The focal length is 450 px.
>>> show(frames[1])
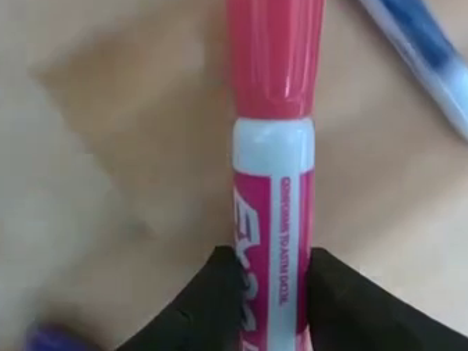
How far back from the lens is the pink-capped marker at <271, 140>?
About 85 millimetres
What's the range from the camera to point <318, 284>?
About 88 millimetres
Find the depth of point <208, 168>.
About 106 millimetres
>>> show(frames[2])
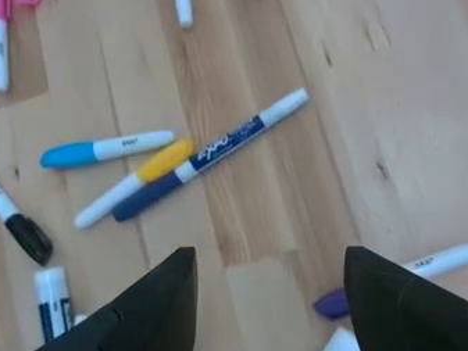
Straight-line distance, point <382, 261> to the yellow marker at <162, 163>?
About 190 millimetres
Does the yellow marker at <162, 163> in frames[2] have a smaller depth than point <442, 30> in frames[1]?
No
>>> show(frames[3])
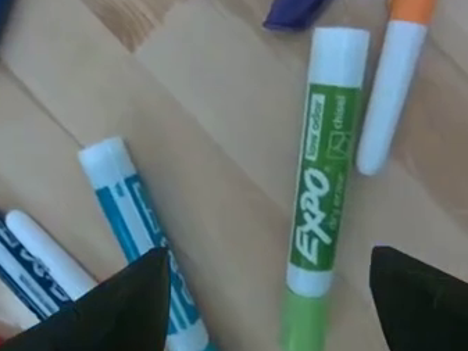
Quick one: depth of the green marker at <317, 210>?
About 152 millimetres
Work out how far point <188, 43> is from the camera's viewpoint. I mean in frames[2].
About 292 millimetres
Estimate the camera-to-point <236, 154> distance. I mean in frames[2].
About 271 millimetres
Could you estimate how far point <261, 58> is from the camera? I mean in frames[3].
About 163 millimetres
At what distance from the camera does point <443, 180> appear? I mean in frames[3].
About 155 millimetres
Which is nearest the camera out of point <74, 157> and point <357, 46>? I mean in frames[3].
Point <357, 46>
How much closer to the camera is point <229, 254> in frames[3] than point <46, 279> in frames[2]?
80 millimetres
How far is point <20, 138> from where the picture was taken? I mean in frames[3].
About 194 millimetres
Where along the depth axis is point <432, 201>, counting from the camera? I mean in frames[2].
About 246 millimetres
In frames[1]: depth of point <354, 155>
About 116 millimetres
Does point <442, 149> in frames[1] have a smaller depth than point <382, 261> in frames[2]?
No
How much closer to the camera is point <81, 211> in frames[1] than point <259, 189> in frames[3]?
72 millimetres
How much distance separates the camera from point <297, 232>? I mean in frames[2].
About 256 millimetres
